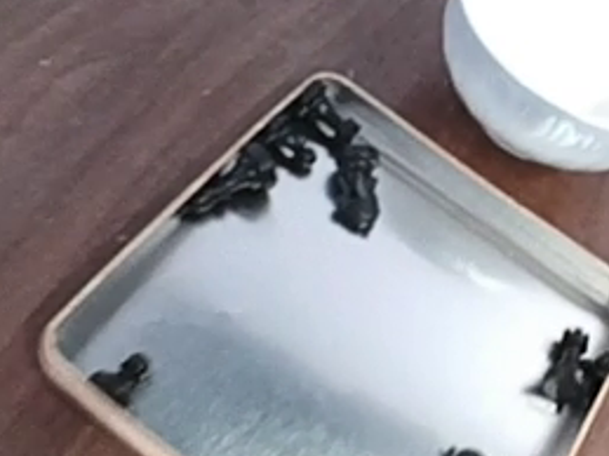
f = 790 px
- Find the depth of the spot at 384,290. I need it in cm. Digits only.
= 29.7
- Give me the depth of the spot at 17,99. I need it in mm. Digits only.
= 307
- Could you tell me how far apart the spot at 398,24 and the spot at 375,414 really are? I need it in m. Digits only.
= 0.198
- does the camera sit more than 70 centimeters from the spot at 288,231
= No.
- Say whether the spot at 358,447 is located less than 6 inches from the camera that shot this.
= No.
